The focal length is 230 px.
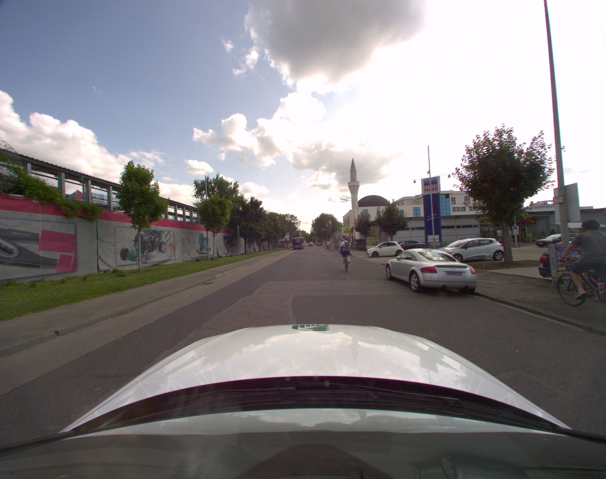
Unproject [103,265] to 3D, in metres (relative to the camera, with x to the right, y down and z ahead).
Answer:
(-12.73, 1.69, 14.19)

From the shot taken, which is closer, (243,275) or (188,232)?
(243,275)

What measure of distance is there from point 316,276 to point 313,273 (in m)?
0.89

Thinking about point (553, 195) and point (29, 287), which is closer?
point (553, 195)

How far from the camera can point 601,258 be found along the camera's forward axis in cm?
442

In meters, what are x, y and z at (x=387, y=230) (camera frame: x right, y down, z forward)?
(10.44, -1.03, 29.40)

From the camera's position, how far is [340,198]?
38.9m

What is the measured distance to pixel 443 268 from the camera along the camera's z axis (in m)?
6.50

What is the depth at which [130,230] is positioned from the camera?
16.5m

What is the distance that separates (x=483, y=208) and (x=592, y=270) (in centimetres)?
953

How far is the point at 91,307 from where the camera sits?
698 cm

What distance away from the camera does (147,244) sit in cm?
1795

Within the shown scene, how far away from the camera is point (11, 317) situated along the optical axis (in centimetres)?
591

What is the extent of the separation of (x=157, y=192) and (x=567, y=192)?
60.5ft

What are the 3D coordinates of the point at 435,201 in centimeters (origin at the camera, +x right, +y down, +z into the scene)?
(935, -265, 1653)

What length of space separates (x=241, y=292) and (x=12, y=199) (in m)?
11.5

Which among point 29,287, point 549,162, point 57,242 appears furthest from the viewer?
point 57,242

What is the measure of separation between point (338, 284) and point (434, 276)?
3121 millimetres

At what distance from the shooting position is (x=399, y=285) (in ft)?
25.7

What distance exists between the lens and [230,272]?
50.1 feet

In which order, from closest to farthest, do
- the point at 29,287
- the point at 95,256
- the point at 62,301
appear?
the point at 62,301
the point at 29,287
the point at 95,256

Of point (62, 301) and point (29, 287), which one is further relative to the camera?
point (29, 287)

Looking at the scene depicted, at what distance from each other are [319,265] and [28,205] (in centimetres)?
1495
